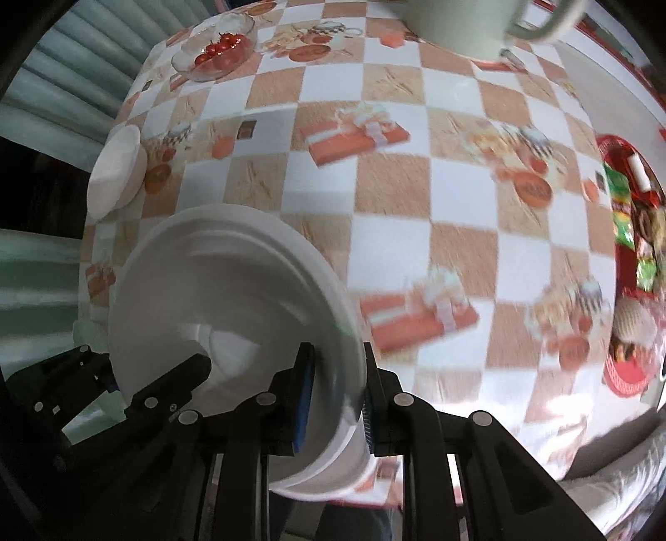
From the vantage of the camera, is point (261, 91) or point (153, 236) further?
point (261, 91)

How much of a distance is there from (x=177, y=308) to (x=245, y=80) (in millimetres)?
257

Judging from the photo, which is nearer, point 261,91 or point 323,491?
point 323,491

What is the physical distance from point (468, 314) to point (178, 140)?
1.118 ft

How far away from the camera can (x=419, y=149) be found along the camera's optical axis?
186 millimetres

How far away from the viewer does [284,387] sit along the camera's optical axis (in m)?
0.081

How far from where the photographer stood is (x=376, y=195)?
192 millimetres

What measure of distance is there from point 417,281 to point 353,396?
123 millimetres

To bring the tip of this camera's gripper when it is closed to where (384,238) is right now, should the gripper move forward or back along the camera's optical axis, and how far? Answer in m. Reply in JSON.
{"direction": "forward", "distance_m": 0.061}

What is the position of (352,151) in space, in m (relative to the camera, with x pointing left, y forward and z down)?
(-0.016, 0.194, -0.107)

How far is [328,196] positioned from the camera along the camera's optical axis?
7.77 inches

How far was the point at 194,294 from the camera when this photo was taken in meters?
0.118

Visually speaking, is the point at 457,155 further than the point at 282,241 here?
Yes

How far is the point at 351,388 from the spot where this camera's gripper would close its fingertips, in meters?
0.044

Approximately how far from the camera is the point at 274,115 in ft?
0.672

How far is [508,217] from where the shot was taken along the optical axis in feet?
0.571

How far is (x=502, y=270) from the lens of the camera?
176 millimetres

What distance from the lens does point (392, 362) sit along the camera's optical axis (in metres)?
0.190

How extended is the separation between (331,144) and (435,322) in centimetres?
16.8

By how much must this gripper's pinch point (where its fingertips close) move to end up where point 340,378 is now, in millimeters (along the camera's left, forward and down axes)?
(-2, -41, -1)

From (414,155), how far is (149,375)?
240 millimetres

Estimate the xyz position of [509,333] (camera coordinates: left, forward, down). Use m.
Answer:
(-0.146, 0.174, 0.044)

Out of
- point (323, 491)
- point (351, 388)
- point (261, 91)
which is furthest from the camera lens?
point (261, 91)

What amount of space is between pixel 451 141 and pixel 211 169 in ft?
0.731

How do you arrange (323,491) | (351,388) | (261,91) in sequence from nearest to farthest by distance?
(351,388) < (323,491) < (261,91)

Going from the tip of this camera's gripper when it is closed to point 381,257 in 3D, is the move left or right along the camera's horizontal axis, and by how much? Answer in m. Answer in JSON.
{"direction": "right", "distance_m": 0.035}

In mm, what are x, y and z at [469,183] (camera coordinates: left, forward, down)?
(-112, 179, -80)
